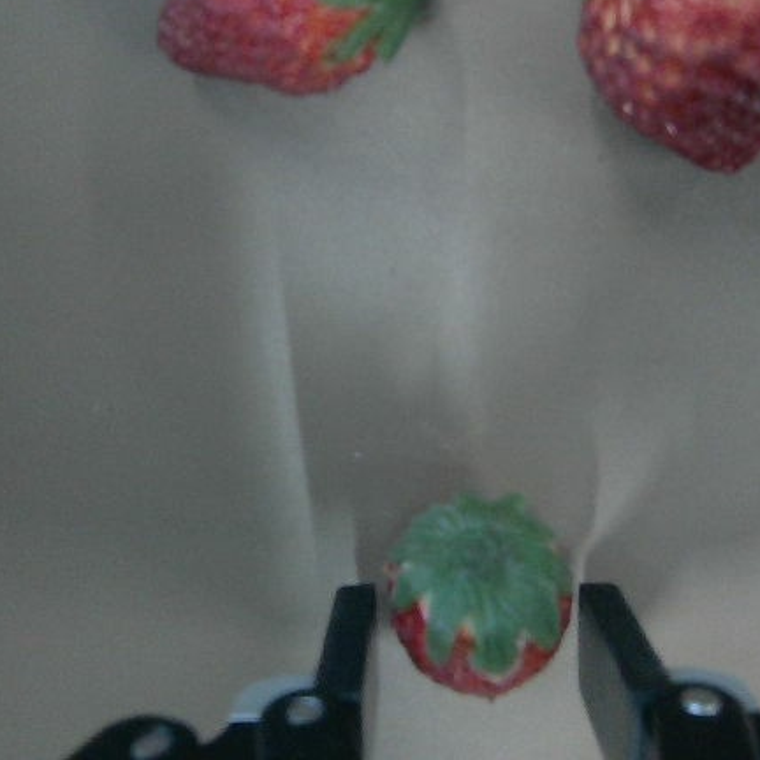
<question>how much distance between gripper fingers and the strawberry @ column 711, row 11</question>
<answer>roughly 11.8 cm</answer>
